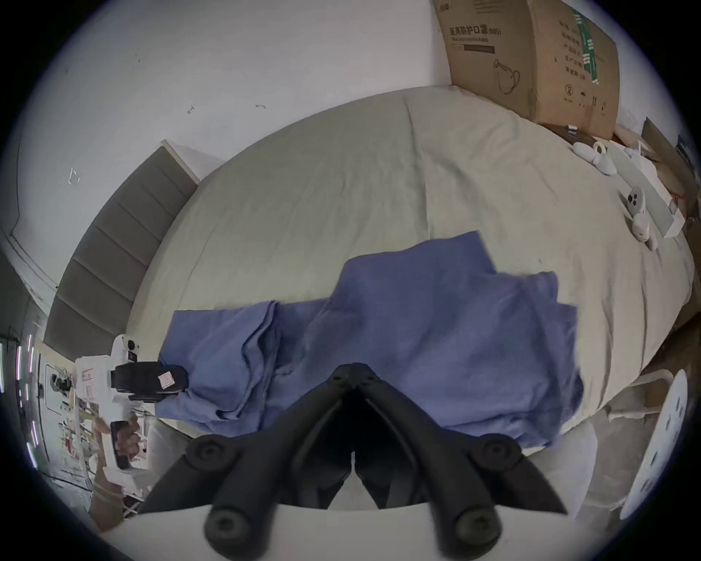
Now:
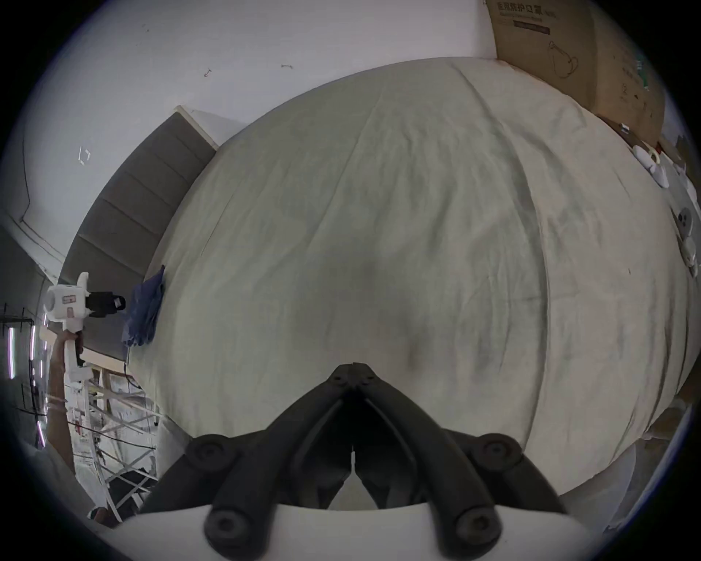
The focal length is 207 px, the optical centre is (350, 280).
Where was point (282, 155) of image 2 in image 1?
[251, 196]
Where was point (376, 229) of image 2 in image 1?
[309, 255]
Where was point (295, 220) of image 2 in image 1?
[257, 251]
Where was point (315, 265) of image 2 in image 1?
[268, 284]
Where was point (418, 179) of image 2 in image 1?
[343, 215]
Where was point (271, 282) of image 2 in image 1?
[239, 298]
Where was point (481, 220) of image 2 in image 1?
[383, 241]
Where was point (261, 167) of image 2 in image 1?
[235, 206]
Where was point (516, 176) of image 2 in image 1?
[421, 201]
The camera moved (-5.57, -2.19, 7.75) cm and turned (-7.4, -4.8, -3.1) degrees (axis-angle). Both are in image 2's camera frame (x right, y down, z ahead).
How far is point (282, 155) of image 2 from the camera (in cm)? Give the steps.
In image 1: (251, 196)
Lens distortion: too large to triangulate
Depth ≈ 36.4 cm
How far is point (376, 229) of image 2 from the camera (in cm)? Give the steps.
In image 1: (309, 255)
Lens distortion: small
Without the rotation = (309, 255) rotated by (7.4, 4.8, 3.1) degrees = (328, 226)
Shift in x = 328 - 376 = -48 px
Pixels from centre = 328 - 350 = -22 px
Depth = (focal length · move right - pixels from centre · move ahead) / shift = (207 · (-5.57) - (-22) · 7.75) / (-48) = (-1152.99 - (-170.5)) / (-48) = -982.49 / (-48) = 20.5 cm
